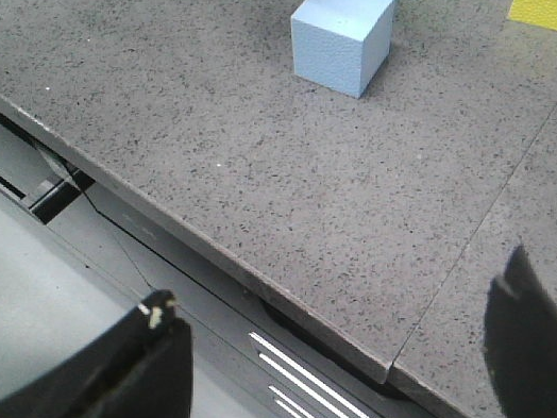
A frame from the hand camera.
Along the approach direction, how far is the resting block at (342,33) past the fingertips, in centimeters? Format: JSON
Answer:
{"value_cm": 28.9}
